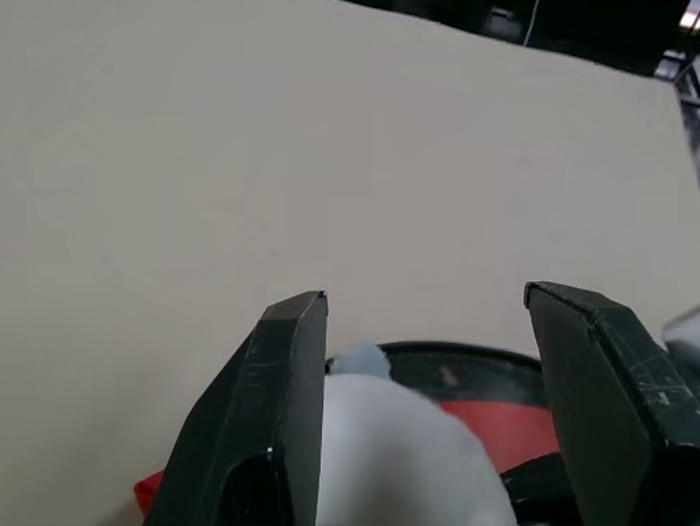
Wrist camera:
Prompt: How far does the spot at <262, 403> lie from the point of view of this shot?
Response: 6.6 cm.

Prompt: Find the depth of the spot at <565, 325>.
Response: 8.5 cm.

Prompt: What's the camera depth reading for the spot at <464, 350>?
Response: 20.2 cm.

